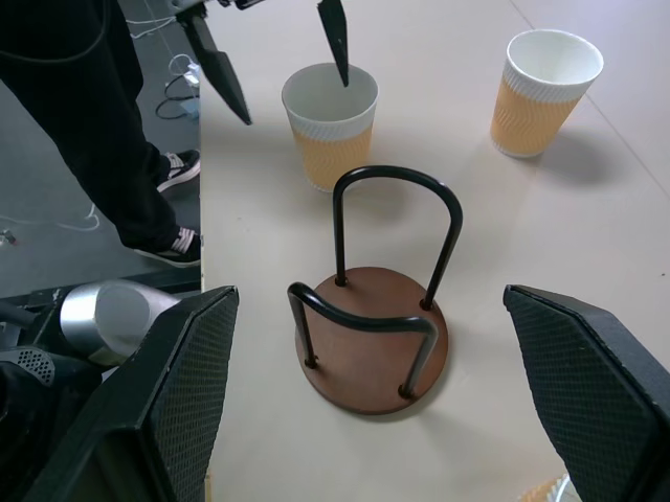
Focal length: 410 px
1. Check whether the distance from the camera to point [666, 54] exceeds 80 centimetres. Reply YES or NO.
NO
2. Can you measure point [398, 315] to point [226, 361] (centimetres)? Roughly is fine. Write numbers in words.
Twenty-one centimetres
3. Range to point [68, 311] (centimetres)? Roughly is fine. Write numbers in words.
Forty-one centimetres
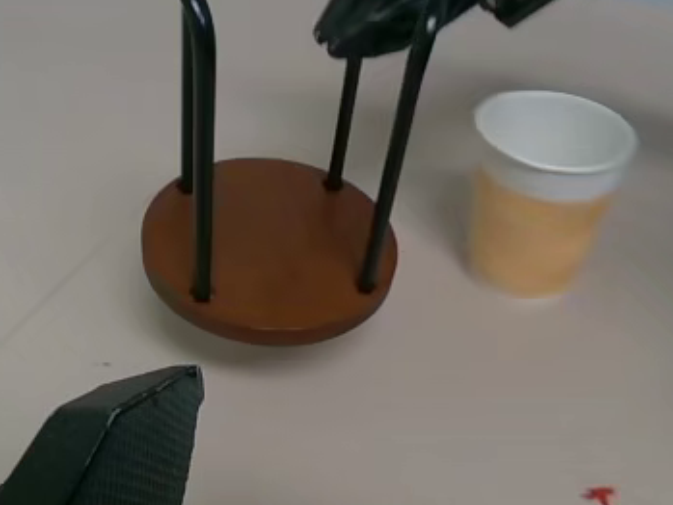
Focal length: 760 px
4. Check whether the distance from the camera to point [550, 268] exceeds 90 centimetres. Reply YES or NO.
NO
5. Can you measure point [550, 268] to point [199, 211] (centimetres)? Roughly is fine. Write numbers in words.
Seventeen centimetres
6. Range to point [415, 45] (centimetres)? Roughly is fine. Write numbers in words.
Twenty-seven centimetres
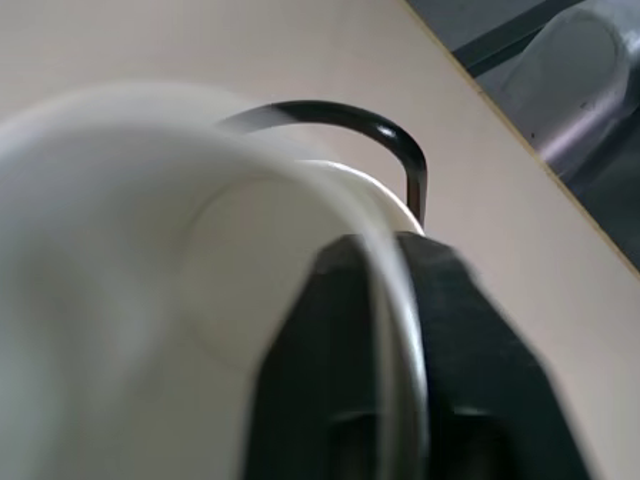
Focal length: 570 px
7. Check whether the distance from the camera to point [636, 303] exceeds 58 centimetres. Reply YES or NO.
NO
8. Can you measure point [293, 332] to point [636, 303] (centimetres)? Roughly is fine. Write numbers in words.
Twenty-three centimetres
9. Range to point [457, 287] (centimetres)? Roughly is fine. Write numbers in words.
Seven centimetres
